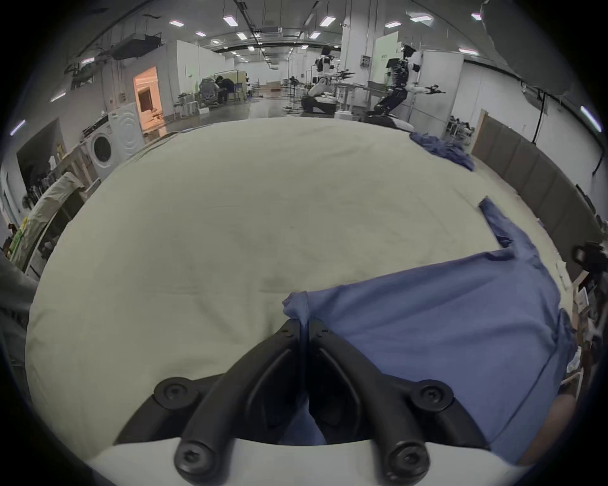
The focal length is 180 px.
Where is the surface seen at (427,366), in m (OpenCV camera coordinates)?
(0.097, 0.096, 0.097)

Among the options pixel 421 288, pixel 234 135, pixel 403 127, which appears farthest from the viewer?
pixel 403 127

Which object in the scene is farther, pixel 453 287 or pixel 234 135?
pixel 234 135

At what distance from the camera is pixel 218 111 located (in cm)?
379.5

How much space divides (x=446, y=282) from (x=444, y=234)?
96 millimetres

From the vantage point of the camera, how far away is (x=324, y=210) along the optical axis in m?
0.217

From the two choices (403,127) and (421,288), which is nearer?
(421,288)

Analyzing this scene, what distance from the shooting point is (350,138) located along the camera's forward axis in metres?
0.456

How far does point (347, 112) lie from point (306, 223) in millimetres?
3432

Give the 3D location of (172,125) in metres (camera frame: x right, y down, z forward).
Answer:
(-3.602, -3.238, 3.322)

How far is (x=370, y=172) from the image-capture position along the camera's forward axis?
0.303 m

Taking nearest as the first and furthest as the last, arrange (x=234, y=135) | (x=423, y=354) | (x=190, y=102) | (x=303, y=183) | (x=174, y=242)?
(x=423, y=354) < (x=174, y=242) < (x=303, y=183) < (x=234, y=135) < (x=190, y=102)

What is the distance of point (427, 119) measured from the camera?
2036mm

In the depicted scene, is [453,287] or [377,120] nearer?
[453,287]

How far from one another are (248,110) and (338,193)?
480.7 cm

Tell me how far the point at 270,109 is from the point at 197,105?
107.41 inches

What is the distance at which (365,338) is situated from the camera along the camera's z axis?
121mm

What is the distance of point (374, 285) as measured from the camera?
141mm

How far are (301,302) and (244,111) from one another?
4808mm

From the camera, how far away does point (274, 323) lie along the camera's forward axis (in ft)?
0.415

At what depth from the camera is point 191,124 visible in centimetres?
297.7

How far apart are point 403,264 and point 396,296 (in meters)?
0.046

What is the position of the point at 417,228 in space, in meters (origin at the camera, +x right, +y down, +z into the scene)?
(0.150, -0.020, 0.207)
